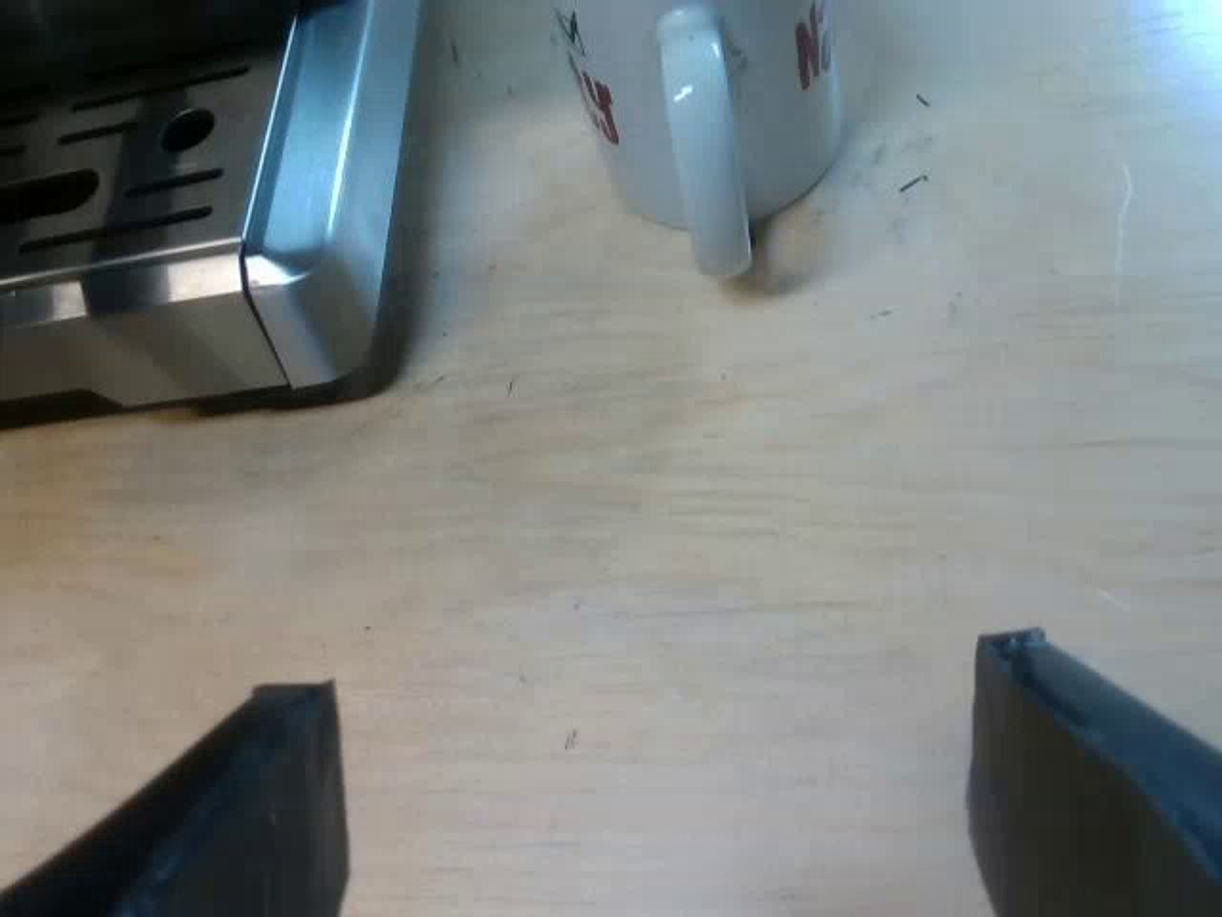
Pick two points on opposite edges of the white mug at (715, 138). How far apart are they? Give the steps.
True size ≈ 7.5 cm
Endpoints: (600, 138), (837, 138)
Apparent size = 837 - 600 = 237 px
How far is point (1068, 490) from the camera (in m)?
0.302
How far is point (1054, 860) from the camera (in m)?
0.095
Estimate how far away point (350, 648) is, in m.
0.326
